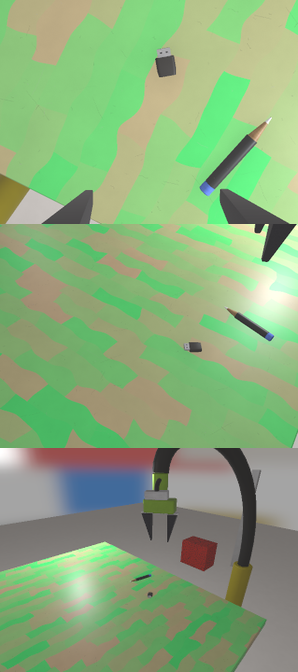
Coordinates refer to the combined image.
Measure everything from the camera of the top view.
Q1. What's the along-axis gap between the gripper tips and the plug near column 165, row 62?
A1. 21.1 cm

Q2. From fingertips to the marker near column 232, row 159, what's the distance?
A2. 23.3 cm

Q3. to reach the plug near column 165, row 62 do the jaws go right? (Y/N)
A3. Y

